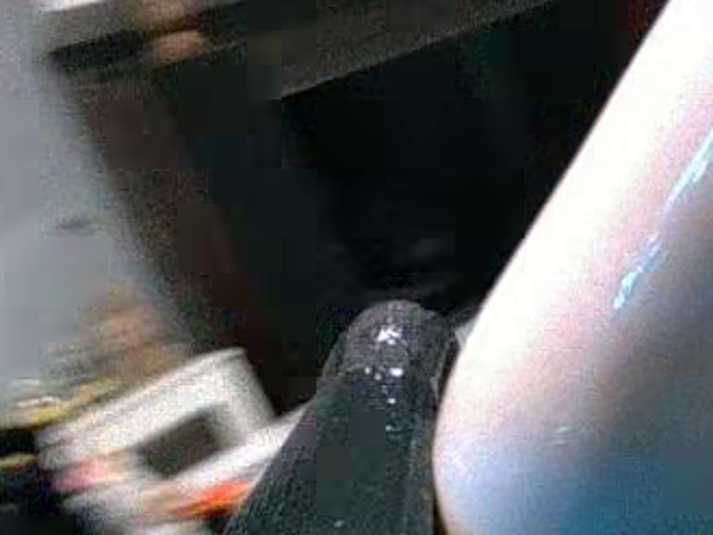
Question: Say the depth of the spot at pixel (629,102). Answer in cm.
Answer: I'd say 6.1 cm.

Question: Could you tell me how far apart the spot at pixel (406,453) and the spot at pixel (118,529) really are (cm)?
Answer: It comes to 94.1 cm.

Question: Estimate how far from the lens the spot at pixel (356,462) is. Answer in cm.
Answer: Roughly 6.2 cm.

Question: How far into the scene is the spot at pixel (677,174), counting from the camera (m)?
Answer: Depth: 0.056 m.

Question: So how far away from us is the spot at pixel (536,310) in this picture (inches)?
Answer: Around 2.4 in.

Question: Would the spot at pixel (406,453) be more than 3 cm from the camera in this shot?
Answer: yes

